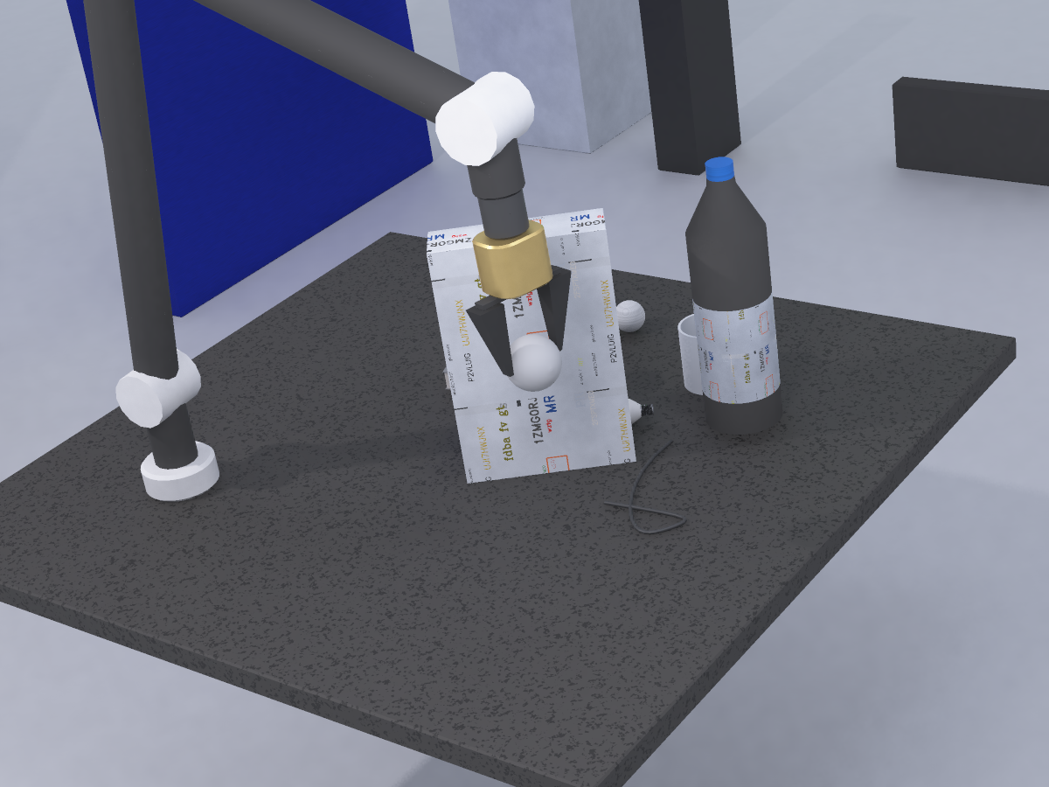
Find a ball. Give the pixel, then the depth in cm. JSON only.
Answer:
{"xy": [630, 316], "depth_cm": 245.6}

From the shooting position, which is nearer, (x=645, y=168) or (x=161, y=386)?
(x=161, y=386)

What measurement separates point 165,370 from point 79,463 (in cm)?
24.7

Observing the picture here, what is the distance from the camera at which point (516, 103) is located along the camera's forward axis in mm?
1821

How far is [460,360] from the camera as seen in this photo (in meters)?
2.135

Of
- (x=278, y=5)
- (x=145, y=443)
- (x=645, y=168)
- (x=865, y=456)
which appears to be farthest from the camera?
(x=645, y=168)

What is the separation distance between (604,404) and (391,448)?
0.286 metres

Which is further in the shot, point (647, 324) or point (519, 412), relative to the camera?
point (647, 324)

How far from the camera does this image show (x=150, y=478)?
225.5 cm

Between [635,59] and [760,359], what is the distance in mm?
2762

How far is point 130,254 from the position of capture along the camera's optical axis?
212.0cm

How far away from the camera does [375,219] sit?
457.3cm

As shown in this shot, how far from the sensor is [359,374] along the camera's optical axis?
8.143ft

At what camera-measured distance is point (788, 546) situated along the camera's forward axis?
2.008 metres

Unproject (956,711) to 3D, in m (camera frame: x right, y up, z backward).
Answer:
(0.597, -0.439, -2.729)

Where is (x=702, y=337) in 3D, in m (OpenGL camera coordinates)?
(0.197, 0.061, -2.186)

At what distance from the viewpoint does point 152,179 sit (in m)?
2.090

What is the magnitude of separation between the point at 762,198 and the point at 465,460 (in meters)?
2.315
